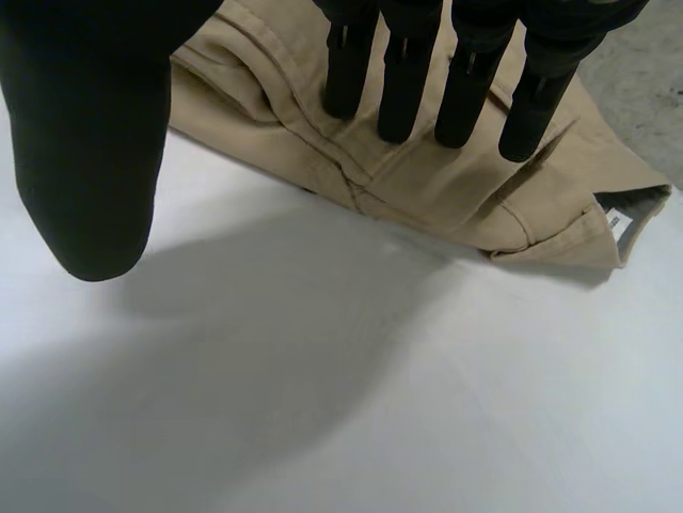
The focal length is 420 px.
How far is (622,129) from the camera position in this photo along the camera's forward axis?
21.64 inches

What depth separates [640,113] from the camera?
0.53m

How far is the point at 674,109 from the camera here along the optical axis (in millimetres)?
509

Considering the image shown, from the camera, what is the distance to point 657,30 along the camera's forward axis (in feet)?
1.64

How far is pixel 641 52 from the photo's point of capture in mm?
516

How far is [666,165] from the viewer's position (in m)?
0.53

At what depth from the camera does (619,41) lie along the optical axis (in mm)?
529

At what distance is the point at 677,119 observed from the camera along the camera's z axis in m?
0.51

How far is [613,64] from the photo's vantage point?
0.54 meters
